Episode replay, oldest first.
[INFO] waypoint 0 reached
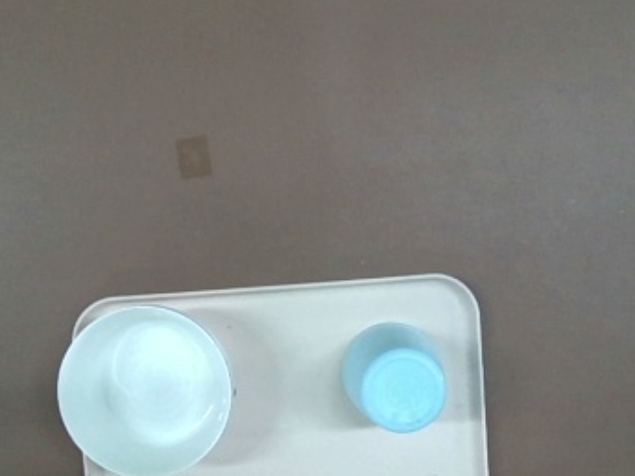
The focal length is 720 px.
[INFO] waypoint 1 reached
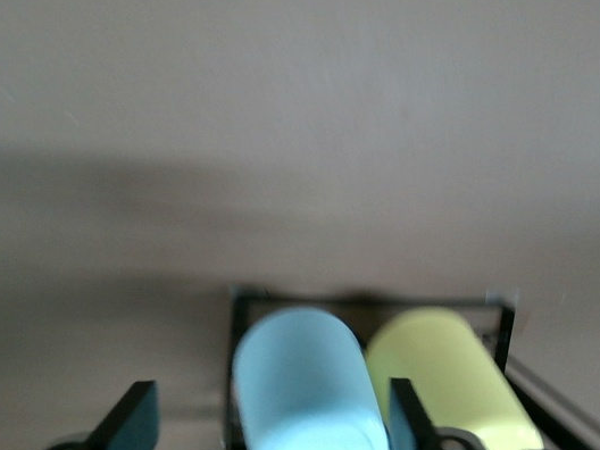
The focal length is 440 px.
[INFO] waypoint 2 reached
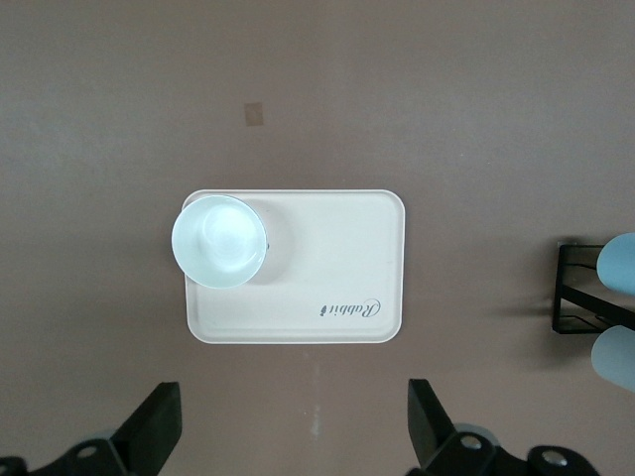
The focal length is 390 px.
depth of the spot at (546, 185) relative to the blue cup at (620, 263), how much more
~3.3 inches
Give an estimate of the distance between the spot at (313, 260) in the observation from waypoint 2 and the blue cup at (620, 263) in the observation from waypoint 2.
~14.9 inches
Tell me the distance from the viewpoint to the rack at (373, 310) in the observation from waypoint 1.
~14.0 inches
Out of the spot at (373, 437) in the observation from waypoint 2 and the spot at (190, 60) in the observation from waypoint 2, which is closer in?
the spot at (190, 60) in the observation from waypoint 2
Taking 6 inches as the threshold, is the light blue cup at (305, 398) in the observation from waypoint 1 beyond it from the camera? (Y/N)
Y
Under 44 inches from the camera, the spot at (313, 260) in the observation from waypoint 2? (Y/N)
Y
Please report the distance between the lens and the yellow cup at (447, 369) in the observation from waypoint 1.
~9.2 inches
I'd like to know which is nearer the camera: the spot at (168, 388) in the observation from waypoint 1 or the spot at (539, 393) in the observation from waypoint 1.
the spot at (168, 388) in the observation from waypoint 1
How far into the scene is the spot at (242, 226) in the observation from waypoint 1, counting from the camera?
~12.7 inches
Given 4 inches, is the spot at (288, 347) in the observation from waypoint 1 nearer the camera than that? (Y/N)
N
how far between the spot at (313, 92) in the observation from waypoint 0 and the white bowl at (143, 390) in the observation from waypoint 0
~10.1 inches
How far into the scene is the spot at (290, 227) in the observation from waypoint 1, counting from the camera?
~12.9 inches
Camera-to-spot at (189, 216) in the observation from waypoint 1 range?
~12.4 inches
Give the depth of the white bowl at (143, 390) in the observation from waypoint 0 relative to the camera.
~20.6 inches
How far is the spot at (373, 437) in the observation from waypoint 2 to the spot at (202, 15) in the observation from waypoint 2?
~25.7 inches
